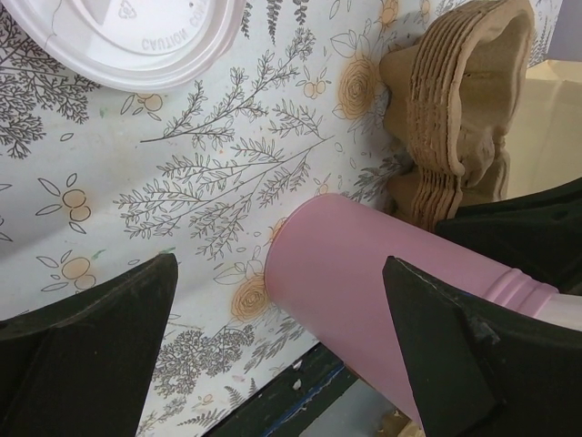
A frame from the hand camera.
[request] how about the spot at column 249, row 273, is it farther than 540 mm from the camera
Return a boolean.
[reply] false
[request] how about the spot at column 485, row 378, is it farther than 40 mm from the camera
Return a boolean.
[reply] true
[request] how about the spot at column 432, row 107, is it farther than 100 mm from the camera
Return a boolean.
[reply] true
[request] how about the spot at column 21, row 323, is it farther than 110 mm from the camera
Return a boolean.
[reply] false
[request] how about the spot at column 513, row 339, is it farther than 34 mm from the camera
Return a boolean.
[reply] true
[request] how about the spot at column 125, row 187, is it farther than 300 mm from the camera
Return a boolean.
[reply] false
